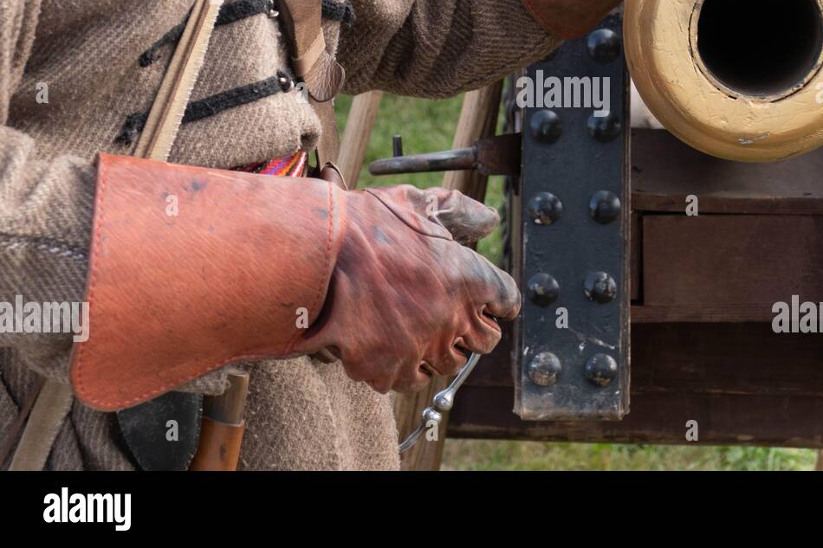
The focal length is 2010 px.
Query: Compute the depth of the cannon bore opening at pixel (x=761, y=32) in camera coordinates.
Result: The distance between the lens and the cannon bore opening at pixel (x=761, y=32) is 51.4 in.
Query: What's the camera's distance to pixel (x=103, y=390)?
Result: Judging by eye, pixel (x=103, y=390) is 43.6 in from the camera.
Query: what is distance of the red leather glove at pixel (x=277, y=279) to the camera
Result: The depth of the red leather glove at pixel (x=277, y=279) is 43.4 in.
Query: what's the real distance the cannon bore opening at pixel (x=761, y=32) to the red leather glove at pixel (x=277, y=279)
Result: The red leather glove at pixel (x=277, y=279) lies at a distance from the cannon bore opening at pixel (x=761, y=32) of about 15.0 in.
